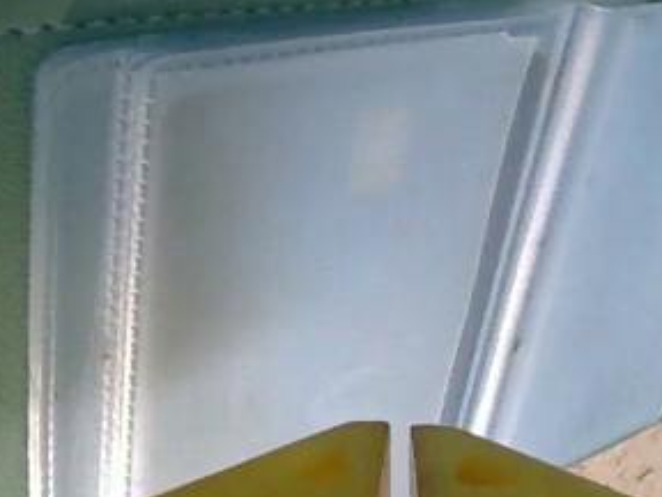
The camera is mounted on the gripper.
depth check: the surface at (371, 346) vs the surface at (97, 210), which is farther
Tell me briefly.
Answer: The surface at (371, 346), by depth.
Is the surface at (532, 182) more remote from the camera than the surface at (426, 40)? Reply YES or NO.
Answer: YES
I want to know how far the surface at (180, 429) is from the camera. Roughly is fine. Tell me briefly.
Answer: Roughly 110mm from the viewpoint.
If you stretched a string from the surface at (426, 40) straight to the surface at (104, 132), how long would it be? Roughly is fine. Answer in a sentence.
Answer: I get 37mm.
How far does the surface at (104, 132) lie from the point of view of this shot? Roughly is fine. Tell me briefly.
Answer: Looks like 84mm.
Measure the straight-line distance from the surface at (97, 210) to the surface at (67, 215). Roughly is fine. Tell me briefly.
Answer: Just about 3mm.
Please tell me the depth of the surface at (67, 215) as seen from the camera. Roughly is fine. Tell me briefly.
Answer: 87mm, roughly.
